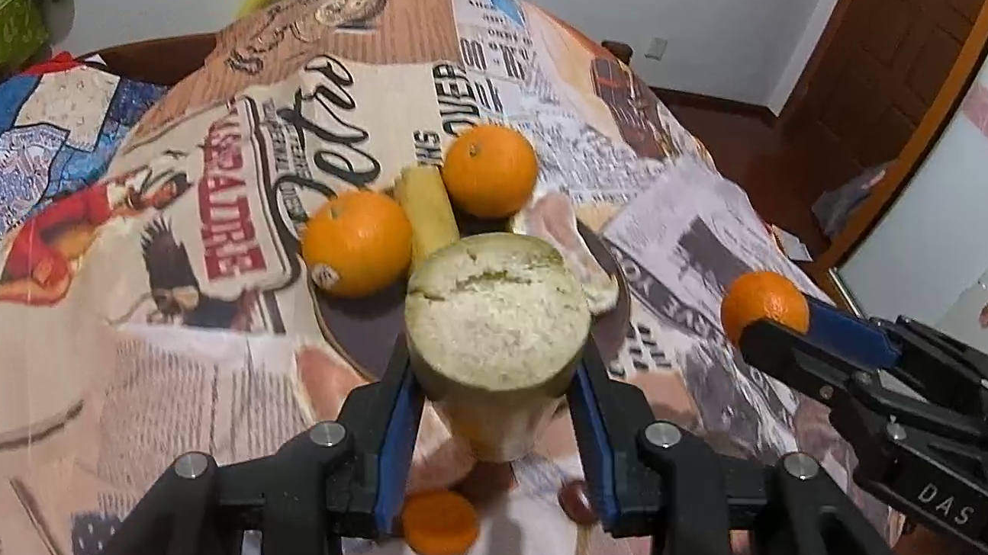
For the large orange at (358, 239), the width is 0.060 meters.
